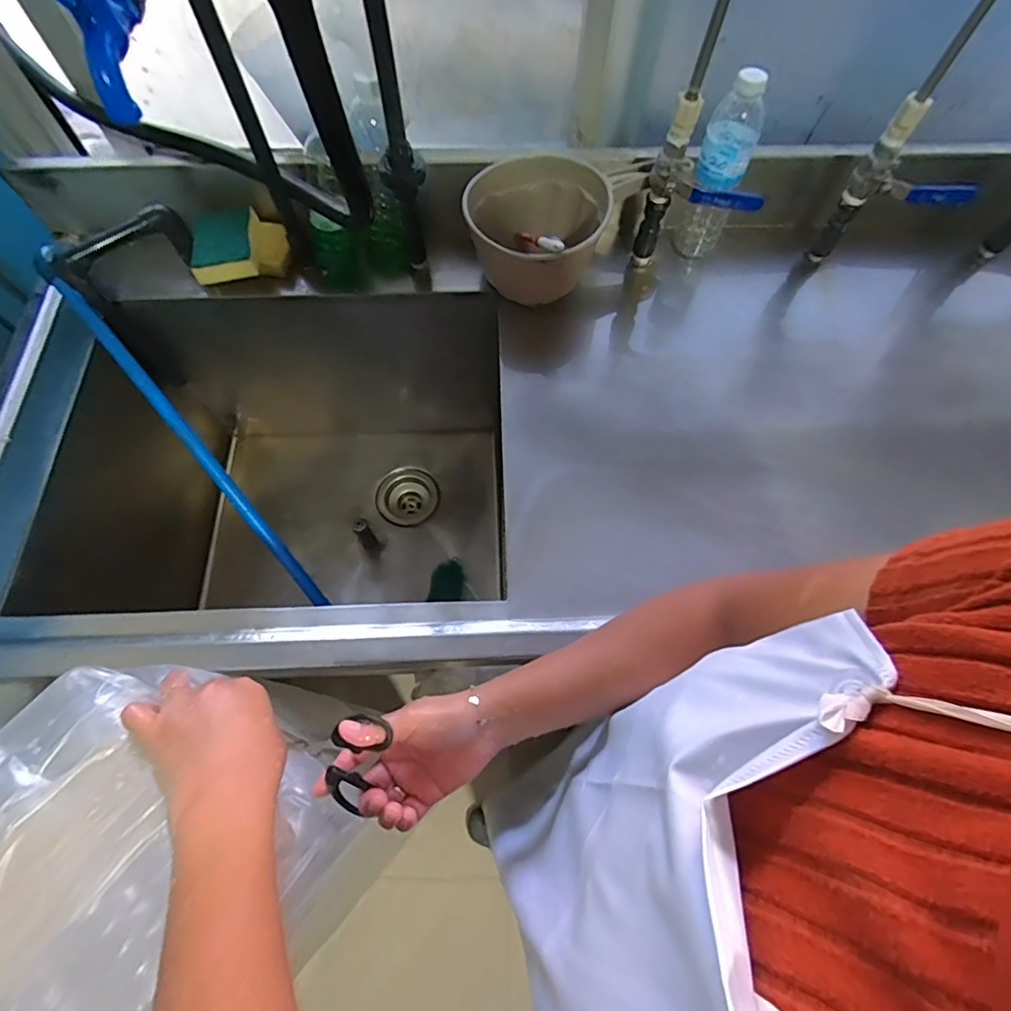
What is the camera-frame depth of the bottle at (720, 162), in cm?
64.5
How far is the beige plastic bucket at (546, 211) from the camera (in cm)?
66.2
